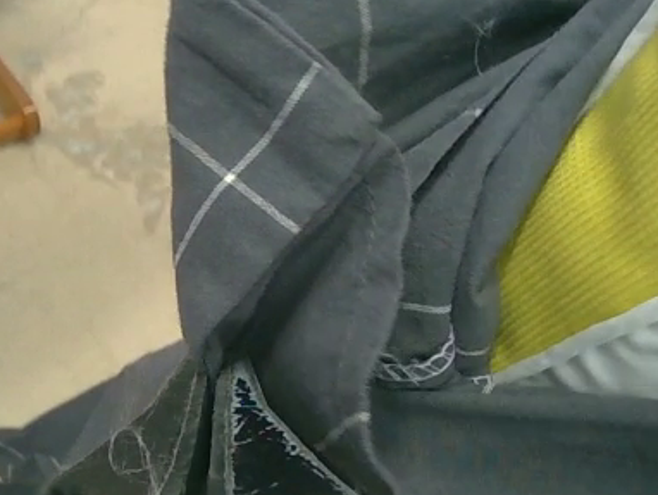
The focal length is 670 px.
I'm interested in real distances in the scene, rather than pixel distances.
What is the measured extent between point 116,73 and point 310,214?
1.733 feet

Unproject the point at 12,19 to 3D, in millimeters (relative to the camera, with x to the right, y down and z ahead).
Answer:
(-286, -207, 579)

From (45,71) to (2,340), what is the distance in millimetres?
255

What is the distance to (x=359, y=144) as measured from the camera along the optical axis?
124 millimetres

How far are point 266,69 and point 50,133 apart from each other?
462 millimetres

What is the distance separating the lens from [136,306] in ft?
1.590

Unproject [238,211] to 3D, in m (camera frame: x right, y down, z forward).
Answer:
(-0.018, -0.007, 0.129)

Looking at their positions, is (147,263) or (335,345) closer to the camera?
(335,345)

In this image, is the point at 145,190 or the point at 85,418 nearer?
the point at 85,418

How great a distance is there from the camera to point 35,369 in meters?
0.430

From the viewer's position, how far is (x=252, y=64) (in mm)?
129

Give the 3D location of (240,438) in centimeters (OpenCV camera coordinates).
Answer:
(-1.2, 2.7, 9.2)

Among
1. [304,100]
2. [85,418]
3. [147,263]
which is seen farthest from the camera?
[147,263]

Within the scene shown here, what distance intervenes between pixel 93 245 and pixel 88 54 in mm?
205

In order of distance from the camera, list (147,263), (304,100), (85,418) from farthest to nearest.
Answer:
1. (147,263)
2. (85,418)
3. (304,100)

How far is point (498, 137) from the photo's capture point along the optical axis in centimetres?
18.1

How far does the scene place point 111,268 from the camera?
49.2cm

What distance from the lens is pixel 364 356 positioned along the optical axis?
5.03 inches

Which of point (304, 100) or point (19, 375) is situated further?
point (19, 375)

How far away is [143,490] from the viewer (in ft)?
0.241

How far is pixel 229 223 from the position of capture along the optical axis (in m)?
0.130

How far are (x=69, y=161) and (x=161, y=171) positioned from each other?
7.5 cm

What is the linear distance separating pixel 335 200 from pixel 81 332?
381 millimetres
